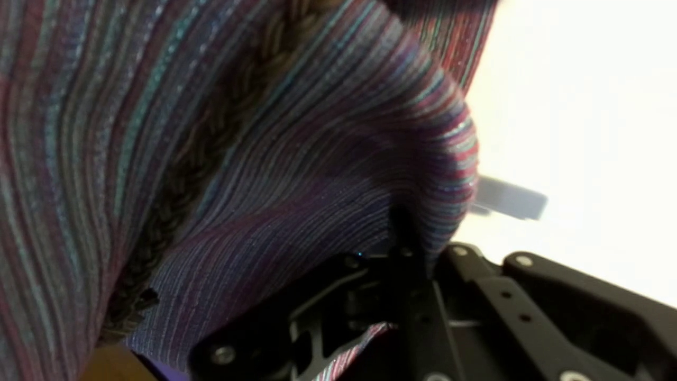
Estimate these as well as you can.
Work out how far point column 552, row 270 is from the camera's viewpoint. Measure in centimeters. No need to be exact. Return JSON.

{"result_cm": 12}

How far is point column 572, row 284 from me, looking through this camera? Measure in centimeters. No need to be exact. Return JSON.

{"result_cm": 11}

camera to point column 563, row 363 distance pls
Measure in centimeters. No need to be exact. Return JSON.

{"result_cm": 7}

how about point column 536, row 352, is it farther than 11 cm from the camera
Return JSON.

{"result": false}

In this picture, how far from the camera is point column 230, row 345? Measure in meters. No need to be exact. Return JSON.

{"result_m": 0.09}

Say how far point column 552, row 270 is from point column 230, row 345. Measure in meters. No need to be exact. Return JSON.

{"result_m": 0.09}

